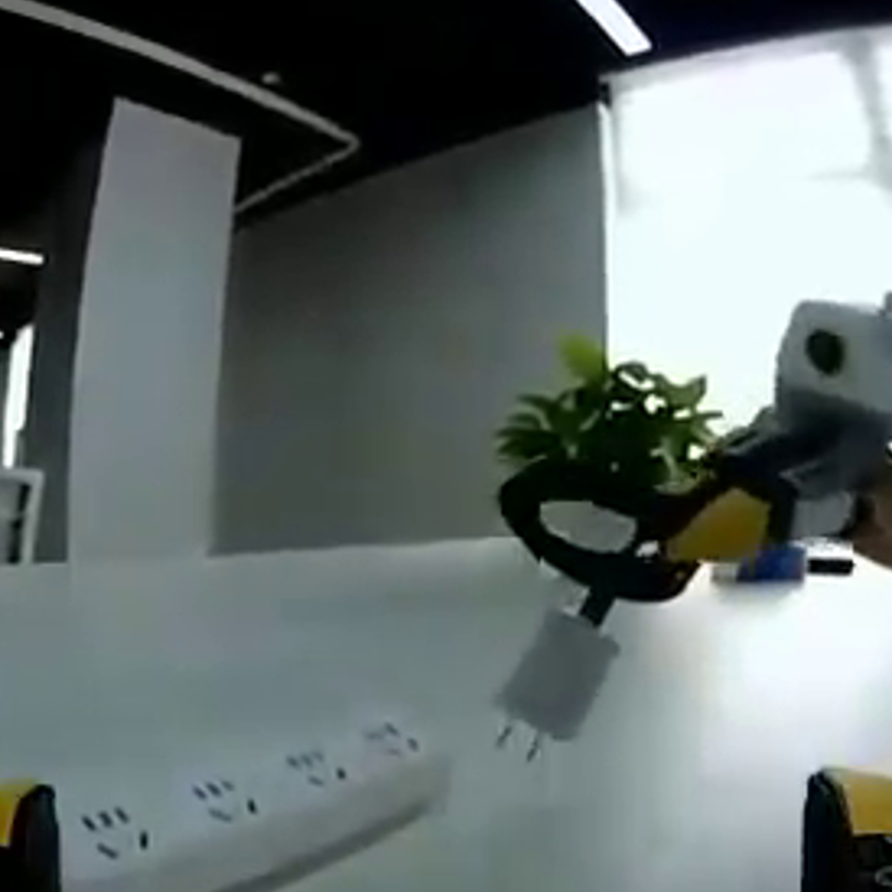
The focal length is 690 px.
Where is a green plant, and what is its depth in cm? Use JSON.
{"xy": [626, 418], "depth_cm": 101.3}
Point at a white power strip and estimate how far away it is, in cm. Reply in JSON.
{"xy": [206, 838], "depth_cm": 19.8}
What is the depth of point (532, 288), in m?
2.725
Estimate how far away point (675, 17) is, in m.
2.246
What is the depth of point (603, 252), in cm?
253.2
